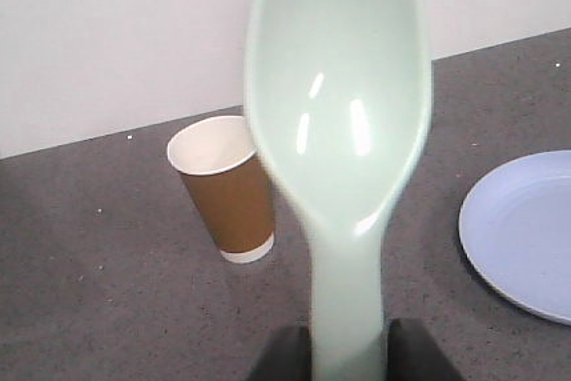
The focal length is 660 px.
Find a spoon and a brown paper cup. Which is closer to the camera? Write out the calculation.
Spoon: at (337, 71), depth ≈ 15.2 cm
Brown paper cup: at (213, 153), depth ≈ 63.0 cm
Compare the depths: 15.2 < 63.0
Answer: spoon
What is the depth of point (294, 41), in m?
0.15
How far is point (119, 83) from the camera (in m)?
0.84
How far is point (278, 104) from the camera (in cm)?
14.7
